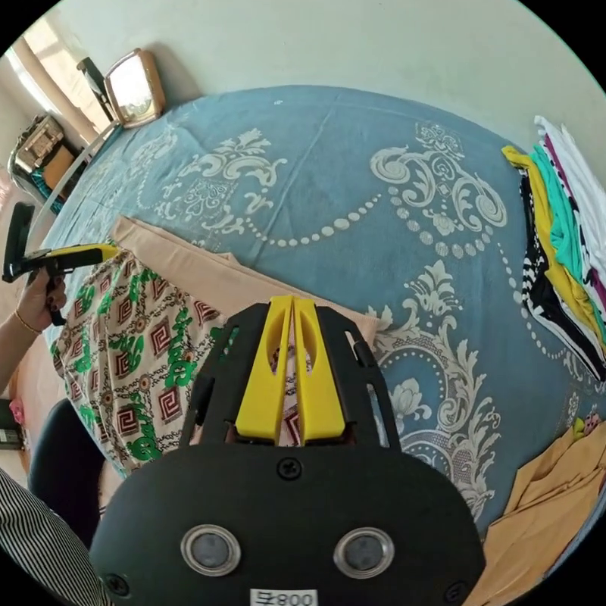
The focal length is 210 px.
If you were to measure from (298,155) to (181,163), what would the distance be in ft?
1.221

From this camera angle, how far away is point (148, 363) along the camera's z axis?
1.024 ft

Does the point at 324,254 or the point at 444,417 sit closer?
the point at 444,417

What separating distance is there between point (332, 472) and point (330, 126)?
2.084 feet

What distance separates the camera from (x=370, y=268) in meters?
0.313

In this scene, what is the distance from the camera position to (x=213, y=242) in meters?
0.379

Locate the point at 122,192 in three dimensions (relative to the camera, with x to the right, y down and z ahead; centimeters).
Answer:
(-64.3, -40.2, 53.0)

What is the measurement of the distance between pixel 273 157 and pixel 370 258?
0.335 metres

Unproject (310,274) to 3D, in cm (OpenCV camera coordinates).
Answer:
(1.2, -4.4, 32.6)

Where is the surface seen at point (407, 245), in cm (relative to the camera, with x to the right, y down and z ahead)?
(17.0, -9.4, 31.7)

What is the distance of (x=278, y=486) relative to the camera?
0.041m

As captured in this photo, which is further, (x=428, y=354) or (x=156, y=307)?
(x=156, y=307)

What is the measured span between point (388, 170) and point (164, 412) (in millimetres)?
615

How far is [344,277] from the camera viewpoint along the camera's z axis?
315mm

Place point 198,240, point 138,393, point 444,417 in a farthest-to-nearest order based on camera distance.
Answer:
1. point 198,240
2. point 138,393
3. point 444,417

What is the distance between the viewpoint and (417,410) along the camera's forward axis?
0.243 metres

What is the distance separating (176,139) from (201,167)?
1.078 feet

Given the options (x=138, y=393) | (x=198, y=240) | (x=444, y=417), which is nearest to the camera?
(x=444, y=417)

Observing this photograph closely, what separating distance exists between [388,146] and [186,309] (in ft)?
1.795

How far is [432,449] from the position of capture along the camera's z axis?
0.220 meters

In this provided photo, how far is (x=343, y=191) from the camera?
368mm

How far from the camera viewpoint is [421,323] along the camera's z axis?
0.903 ft

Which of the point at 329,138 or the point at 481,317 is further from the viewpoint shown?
the point at 329,138
